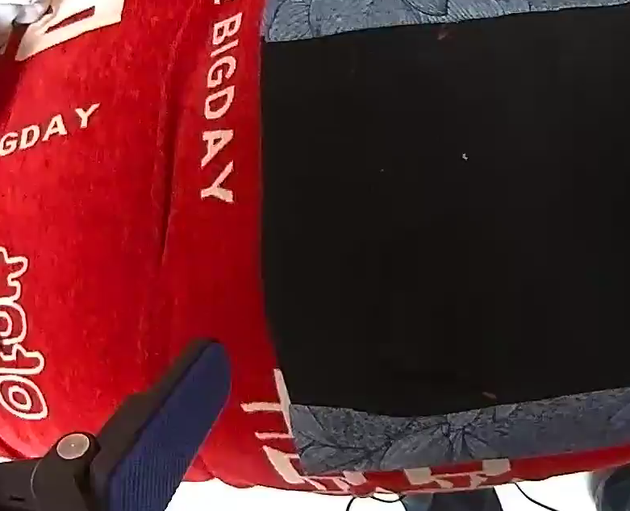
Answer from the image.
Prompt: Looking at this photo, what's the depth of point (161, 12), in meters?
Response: 0.456 m

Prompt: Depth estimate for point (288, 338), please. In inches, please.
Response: 12.6 in

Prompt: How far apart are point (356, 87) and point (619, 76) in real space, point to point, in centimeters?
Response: 19.1 cm

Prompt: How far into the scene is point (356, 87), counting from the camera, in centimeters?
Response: 33.0 cm

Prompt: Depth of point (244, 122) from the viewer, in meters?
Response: 0.382 m

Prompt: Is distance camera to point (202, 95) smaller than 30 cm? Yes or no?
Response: No

